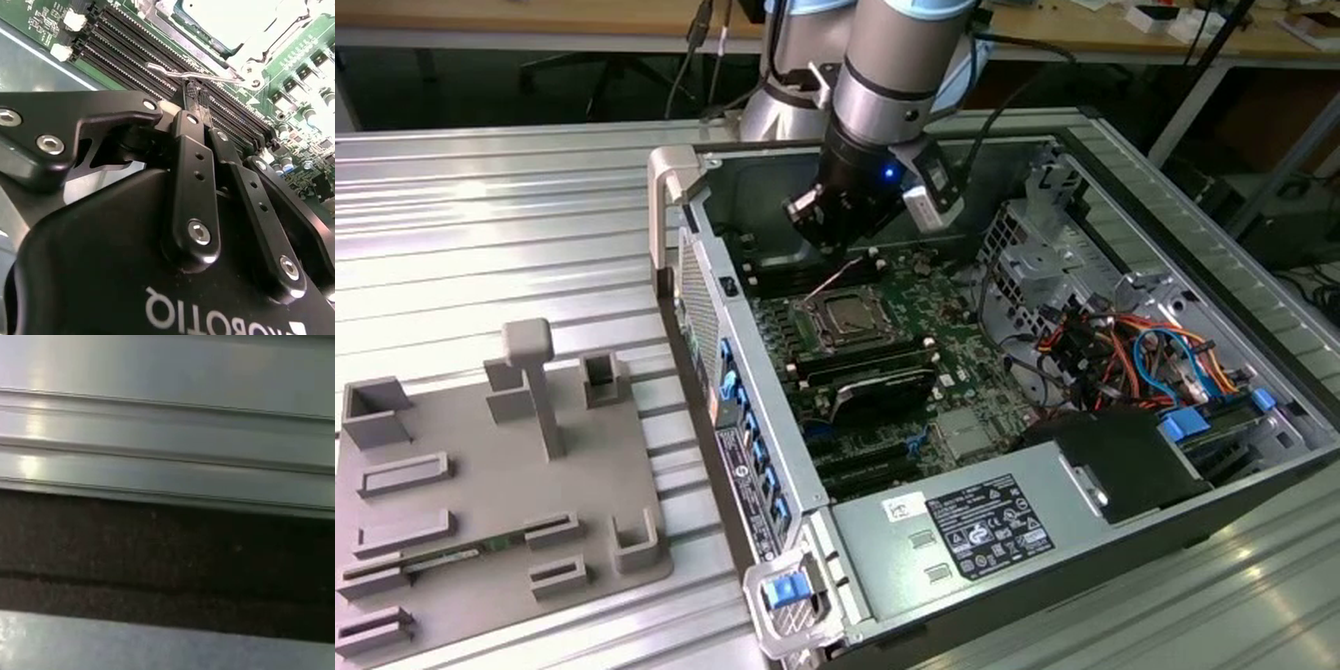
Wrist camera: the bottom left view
**Please report the distance between the lens and the spot at pixel (279, 437).
1. 11 cm 2. 24 cm**
2.

**What's the range from the camera to the spot at pixel (304, 411)?
1. 24 cm 2. 7 cm 3. 13 cm**
1.

**The spot at pixel (115, 381) and the spot at pixel (304, 411): distance?
1. 9 cm 2. 15 cm**
1.

